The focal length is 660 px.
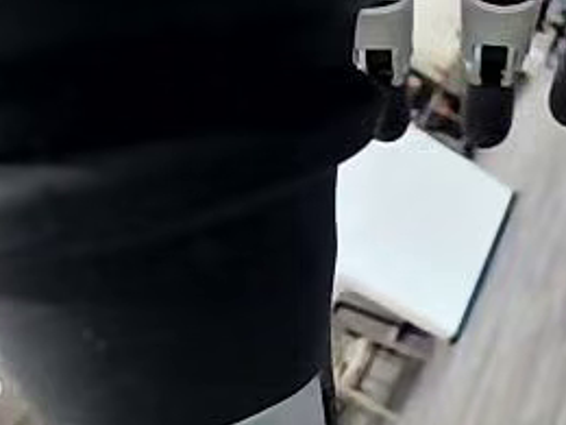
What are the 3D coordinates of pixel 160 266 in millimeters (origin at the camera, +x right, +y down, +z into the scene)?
(-10, 5, 58)

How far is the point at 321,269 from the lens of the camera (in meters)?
0.070

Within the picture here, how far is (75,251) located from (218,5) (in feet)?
0.073

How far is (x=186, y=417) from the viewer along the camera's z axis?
2.58 inches

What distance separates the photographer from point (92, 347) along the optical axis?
61 mm

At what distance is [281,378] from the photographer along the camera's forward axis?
6.9cm

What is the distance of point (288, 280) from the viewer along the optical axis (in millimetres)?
65

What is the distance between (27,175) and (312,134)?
0.022 metres

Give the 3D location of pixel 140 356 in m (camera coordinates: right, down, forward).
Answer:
(-0.013, 0.013, 0.062)

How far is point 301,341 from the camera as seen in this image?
2.71 inches

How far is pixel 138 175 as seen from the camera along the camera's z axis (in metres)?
0.054

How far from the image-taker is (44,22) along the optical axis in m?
0.050

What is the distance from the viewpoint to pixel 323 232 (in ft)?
0.226

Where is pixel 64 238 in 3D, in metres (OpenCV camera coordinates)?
(-0.017, 0.002, 0.055)
